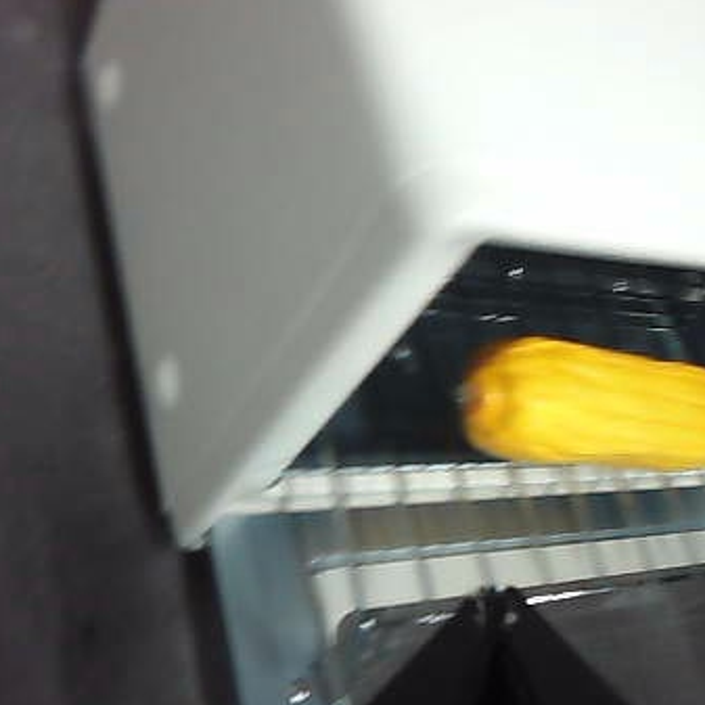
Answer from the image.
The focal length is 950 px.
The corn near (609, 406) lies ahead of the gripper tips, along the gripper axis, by 15.6 cm.
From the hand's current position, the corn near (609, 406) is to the right.
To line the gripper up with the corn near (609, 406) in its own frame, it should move 3.4 cm right and 2.3 cm down.
